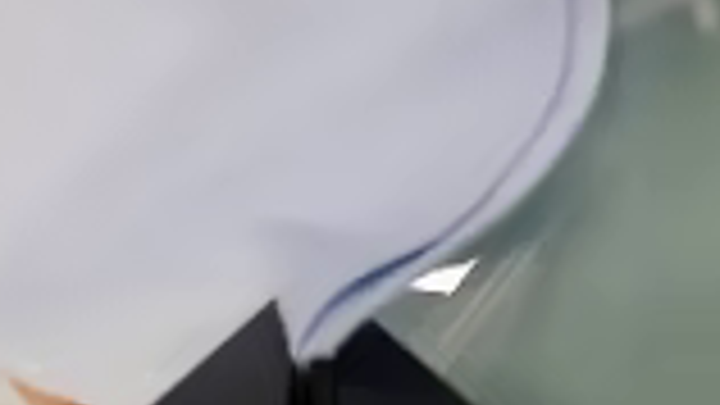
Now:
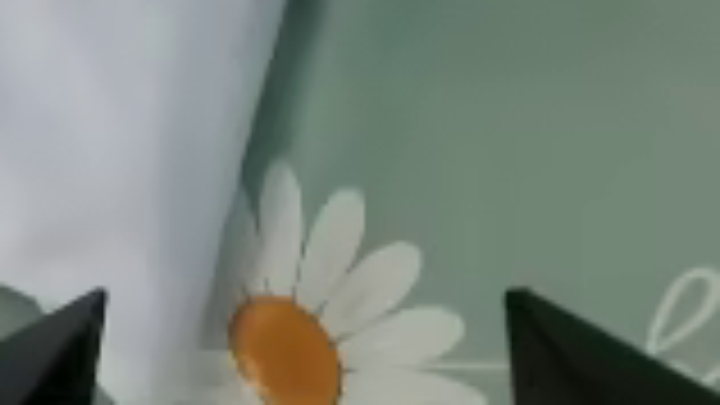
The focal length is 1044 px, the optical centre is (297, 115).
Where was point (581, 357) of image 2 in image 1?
on the gripper
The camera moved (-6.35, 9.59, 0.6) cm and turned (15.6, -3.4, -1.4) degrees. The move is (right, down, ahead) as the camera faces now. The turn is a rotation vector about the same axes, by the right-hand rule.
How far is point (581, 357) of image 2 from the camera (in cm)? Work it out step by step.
In image 1: it moves with the camera, so can't triangulate
Depth by eye ≈ 16.1 cm
